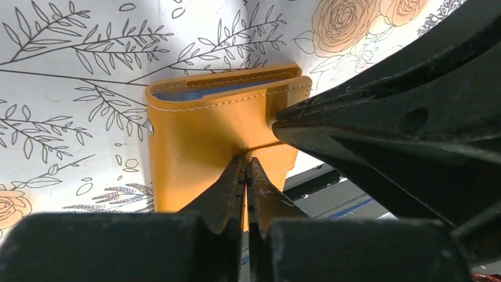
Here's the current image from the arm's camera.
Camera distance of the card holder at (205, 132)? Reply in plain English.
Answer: The depth is 5.1 inches.
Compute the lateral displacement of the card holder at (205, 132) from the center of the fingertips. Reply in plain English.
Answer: Estimate: 0.6 inches left.
